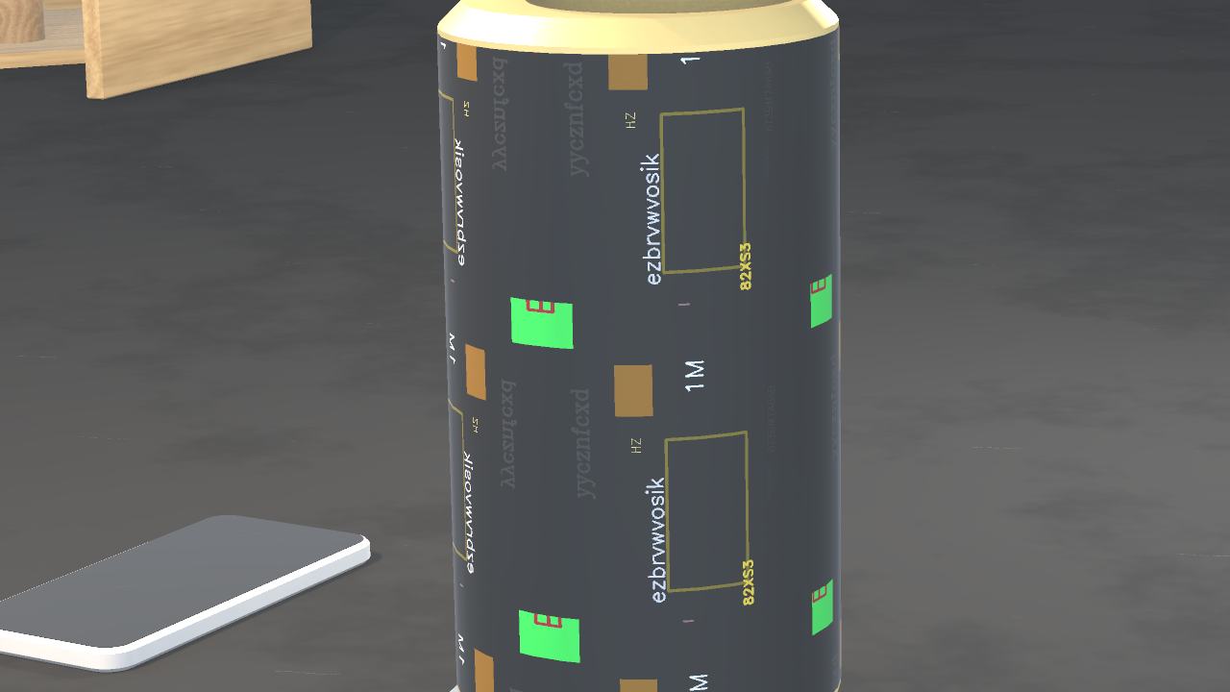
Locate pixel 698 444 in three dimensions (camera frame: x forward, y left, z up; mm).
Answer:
(513, -13, -16)

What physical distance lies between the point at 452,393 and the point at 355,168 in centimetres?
143.4

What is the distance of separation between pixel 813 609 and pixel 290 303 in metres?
1.066

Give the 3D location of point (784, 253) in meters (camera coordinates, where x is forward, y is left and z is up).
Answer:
(0.514, -0.027, 0.015)

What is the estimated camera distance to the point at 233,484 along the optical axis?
4.107ft

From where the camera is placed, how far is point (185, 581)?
3.606 ft

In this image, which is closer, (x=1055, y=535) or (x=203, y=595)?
(x=203, y=595)

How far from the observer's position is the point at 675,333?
0.508 meters

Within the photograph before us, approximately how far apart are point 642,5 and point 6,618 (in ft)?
2.005

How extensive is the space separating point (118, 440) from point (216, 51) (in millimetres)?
1081

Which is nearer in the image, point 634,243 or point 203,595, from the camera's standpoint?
point 634,243

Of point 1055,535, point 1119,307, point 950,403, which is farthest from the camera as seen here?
point 1119,307

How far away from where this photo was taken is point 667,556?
516 mm

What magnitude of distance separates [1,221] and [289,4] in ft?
2.238

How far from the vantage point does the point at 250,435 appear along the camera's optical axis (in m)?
1.326

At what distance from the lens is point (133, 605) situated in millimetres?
1073

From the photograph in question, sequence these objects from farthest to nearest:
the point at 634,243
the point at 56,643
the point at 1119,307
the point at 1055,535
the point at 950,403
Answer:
the point at 1119,307
the point at 950,403
the point at 1055,535
the point at 56,643
the point at 634,243

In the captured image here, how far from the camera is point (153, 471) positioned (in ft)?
4.179

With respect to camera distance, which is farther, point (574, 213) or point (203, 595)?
point (203, 595)

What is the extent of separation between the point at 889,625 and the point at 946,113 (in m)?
1.096

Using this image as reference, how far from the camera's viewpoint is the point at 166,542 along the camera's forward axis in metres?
1.146

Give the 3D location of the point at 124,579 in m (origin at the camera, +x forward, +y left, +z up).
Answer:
(1.104, 0.168, -0.080)

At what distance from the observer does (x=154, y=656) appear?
1.044 metres
